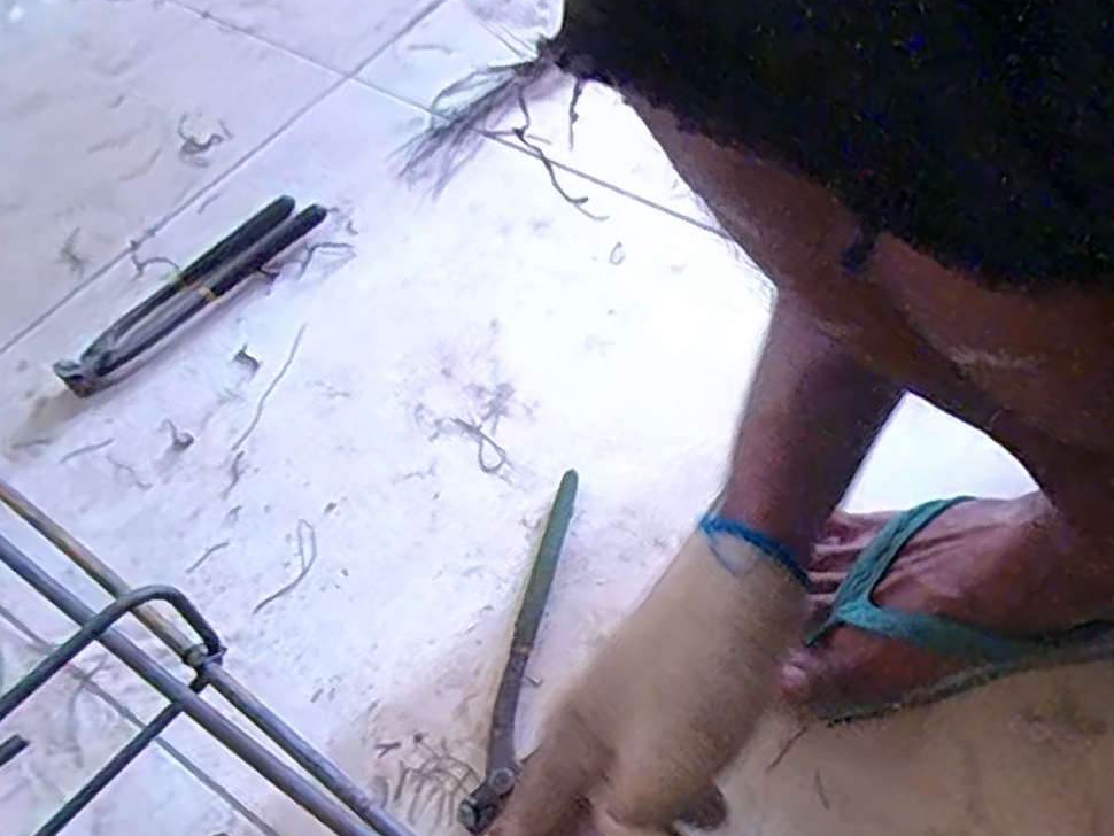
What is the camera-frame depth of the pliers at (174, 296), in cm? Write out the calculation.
Opposite edges: (67, 386), (312, 205)
True size across the line of sight ≈ 22.3 cm
Size in the image = sqrt((312 - 67)^2 + (386 - 205)^2) = 305 px
Focal length ≈ 890 px
Depth = focal length * true size / size in the image = 890 * 22.3 / 305 = 65.1 cm
